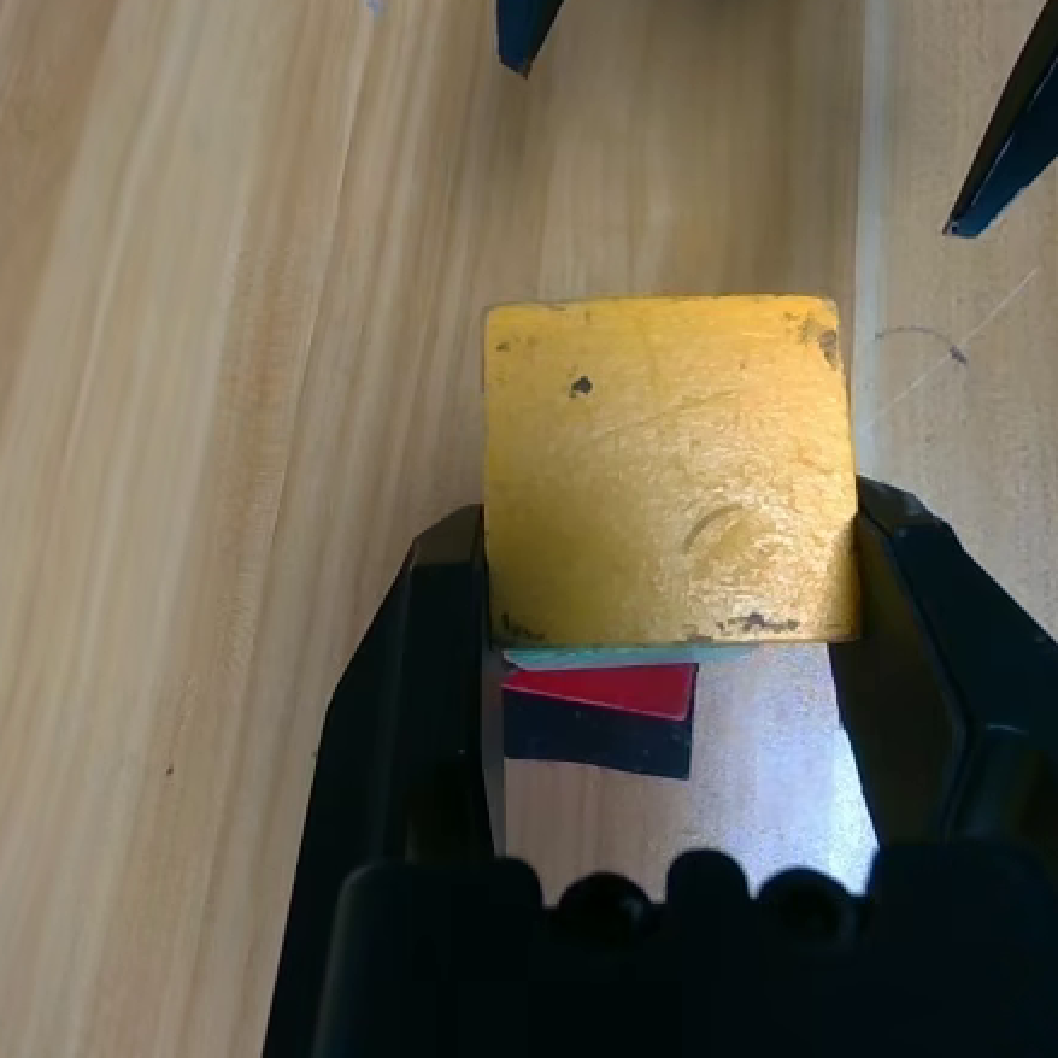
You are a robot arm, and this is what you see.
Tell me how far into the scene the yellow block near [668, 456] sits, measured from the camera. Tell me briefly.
From where the picture was taken, the yellow block near [668, 456] is about 10 cm away.
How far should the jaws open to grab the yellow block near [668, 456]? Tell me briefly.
The yellow block near [668, 456] is approximately 4 cm in width.
